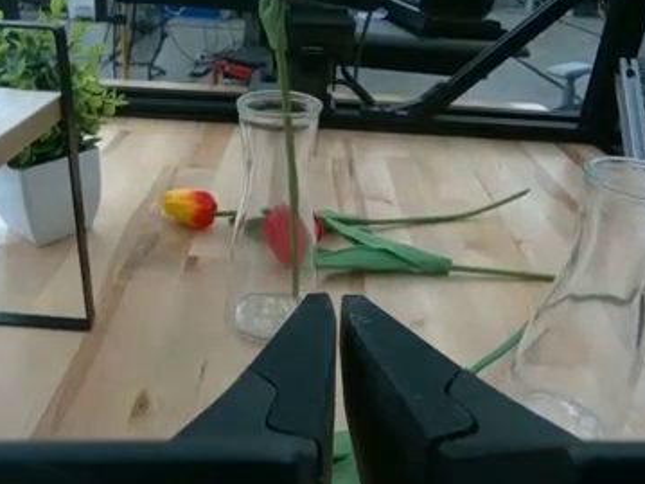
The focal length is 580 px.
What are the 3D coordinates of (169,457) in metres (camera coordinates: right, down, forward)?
(-0.009, 0.013, 0.035)

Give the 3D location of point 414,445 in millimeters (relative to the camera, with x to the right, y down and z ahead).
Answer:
(10, 22, 66)

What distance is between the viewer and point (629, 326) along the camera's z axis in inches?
11.21

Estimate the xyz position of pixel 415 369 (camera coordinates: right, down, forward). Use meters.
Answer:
(0.012, 0.016, 0.076)

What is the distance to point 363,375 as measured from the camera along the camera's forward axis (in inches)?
3.35

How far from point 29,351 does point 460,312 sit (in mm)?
276

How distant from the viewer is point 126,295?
38.5 centimetres

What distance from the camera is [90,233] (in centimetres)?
45.4

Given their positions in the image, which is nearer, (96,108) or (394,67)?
(96,108)

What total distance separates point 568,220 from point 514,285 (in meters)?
0.142

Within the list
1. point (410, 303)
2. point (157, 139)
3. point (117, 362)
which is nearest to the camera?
point (117, 362)

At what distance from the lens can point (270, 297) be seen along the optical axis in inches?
13.71

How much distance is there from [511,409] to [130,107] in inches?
28.26

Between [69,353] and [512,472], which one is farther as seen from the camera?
[69,353]

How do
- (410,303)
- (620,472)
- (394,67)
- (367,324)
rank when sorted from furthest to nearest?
(394,67) > (410,303) > (367,324) > (620,472)

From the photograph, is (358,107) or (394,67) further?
(394,67)

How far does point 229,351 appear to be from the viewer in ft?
1.145

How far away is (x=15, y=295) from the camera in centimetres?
37.3

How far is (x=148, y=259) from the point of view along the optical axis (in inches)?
16.88

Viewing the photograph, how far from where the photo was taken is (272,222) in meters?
0.322

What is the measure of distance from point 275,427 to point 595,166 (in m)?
0.249

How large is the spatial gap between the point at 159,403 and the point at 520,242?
330mm

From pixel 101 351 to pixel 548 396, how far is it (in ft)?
0.833
